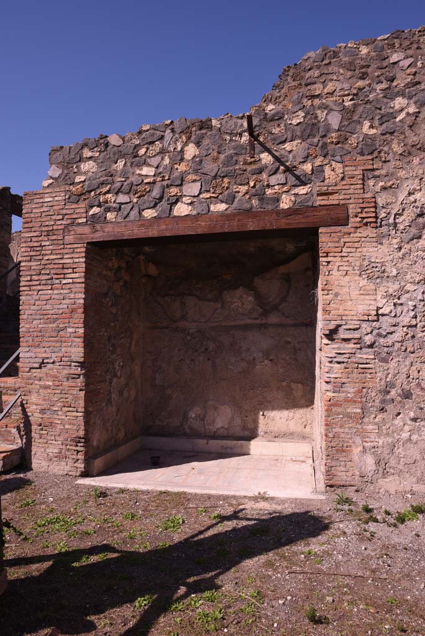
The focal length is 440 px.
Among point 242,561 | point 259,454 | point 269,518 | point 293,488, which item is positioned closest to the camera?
point 242,561

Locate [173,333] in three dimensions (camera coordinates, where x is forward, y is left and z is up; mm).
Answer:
(7582, 668, -272)

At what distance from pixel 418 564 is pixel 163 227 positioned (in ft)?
14.4

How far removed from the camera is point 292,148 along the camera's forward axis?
533 centimetres

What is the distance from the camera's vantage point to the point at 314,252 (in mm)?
6398

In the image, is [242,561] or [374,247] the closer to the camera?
[242,561]

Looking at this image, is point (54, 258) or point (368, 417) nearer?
point (368, 417)

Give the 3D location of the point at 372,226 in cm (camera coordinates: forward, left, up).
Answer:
(502, -182, 104)

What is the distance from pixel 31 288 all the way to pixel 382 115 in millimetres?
4950

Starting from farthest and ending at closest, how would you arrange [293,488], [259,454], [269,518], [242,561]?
1. [259,454]
2. [293,488]
3. [269,518]
4. [242,561]

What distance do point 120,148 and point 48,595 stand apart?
5.10 meters

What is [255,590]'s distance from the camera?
126 inches

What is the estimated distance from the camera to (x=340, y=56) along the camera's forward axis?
5.32 meters

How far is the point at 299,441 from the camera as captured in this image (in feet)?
22.4

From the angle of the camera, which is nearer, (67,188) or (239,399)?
(67,188)

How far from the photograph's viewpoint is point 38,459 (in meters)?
5.91

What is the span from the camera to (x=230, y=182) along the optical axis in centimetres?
548

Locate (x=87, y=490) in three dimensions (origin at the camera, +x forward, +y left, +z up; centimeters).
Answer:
(533, 151, -209)

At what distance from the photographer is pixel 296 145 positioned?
210 inches

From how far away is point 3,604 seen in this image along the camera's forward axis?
3.10 meters

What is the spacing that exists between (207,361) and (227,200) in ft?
9.58

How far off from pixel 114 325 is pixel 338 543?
416cm

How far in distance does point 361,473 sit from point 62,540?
3.15 metres
